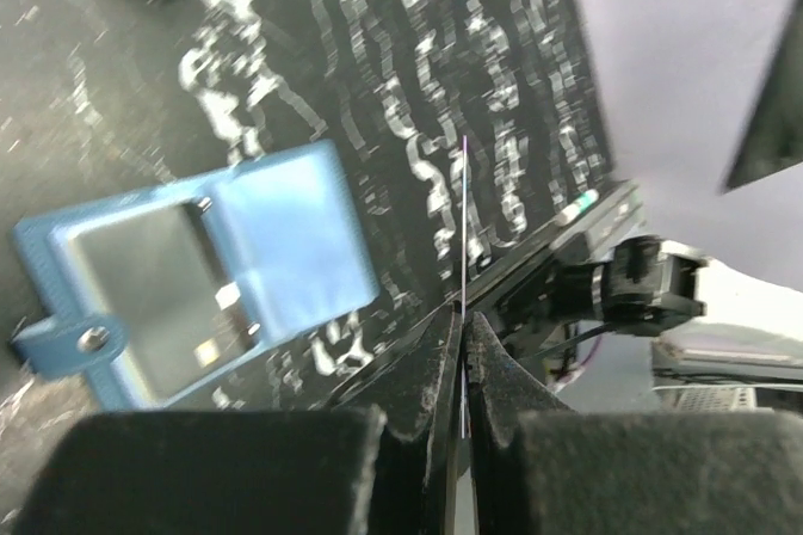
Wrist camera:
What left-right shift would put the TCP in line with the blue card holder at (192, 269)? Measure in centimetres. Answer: Left by 14.1 centimetres
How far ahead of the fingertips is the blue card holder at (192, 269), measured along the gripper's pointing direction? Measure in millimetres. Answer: 82 millimetres
